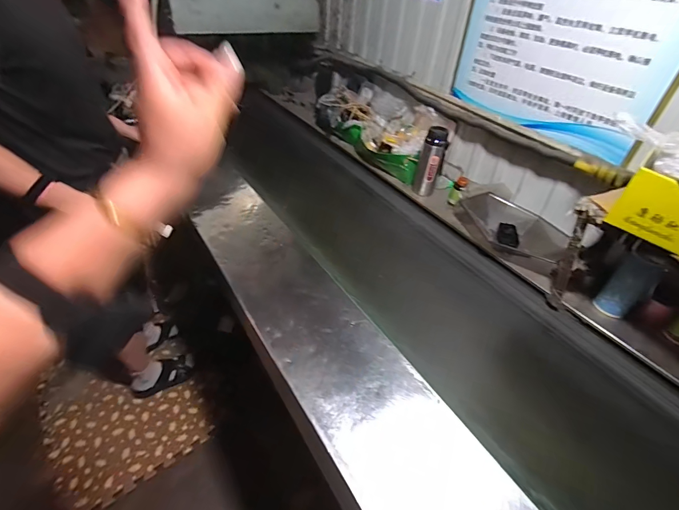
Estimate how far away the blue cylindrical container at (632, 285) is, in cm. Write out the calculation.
Edges: (653, 257), (608, 317)
Physical size ≈ 18.0 cm
Size in pixels = sqrt((653 - 608)^2 + (317 - 257)^2) = 75 px
Focal length ≈ 350 px
Depth = focal length * physical size / size in pixels = 350 * 18.0 / 75 = 84.0 cm
